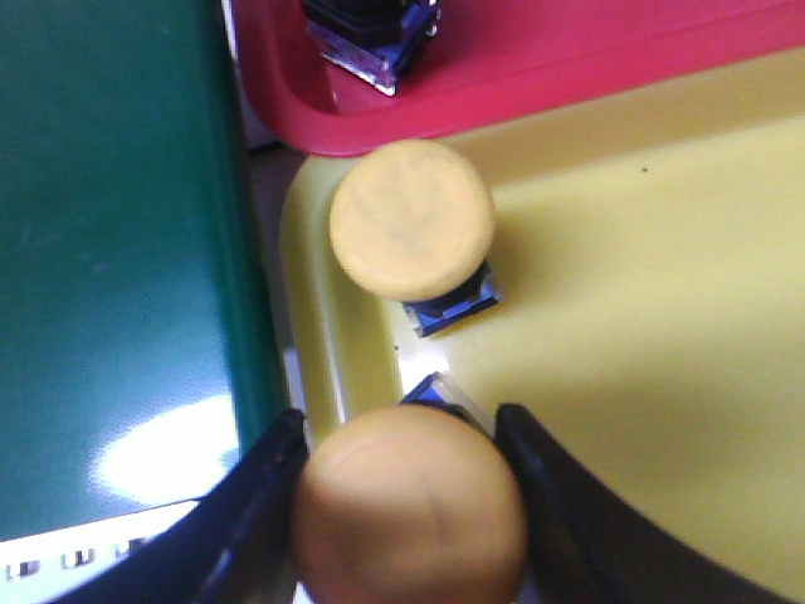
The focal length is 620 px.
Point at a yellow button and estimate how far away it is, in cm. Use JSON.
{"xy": [411, 213], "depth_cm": 14.2}
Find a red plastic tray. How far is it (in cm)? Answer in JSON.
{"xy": [505, 59], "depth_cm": 22.3}
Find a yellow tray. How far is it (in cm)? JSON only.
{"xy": [647, 326], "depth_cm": 20.1}
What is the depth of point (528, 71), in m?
0.190
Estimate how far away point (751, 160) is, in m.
0.207
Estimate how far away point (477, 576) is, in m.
0.084
